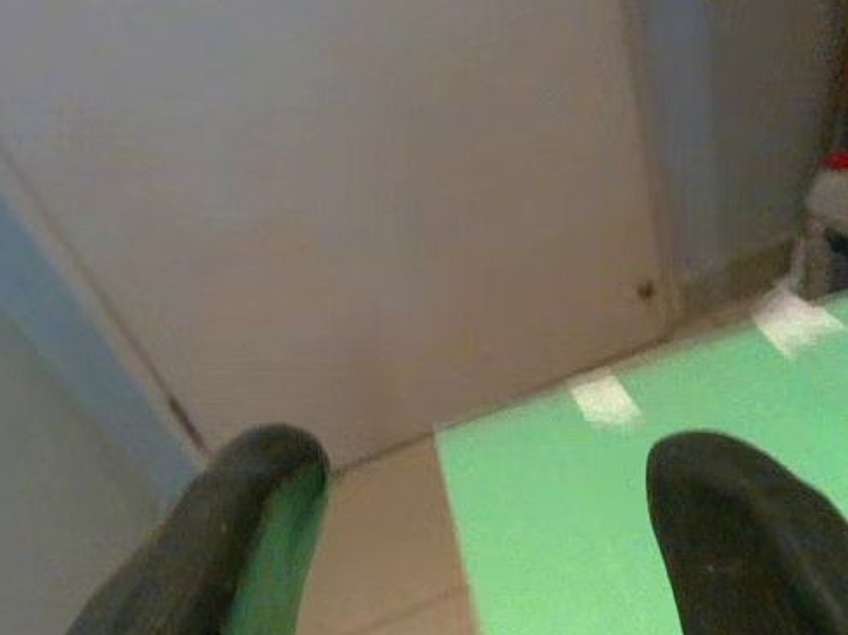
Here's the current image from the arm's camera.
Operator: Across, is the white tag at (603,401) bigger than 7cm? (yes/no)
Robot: No
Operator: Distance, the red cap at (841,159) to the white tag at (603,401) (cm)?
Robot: 80.3cm
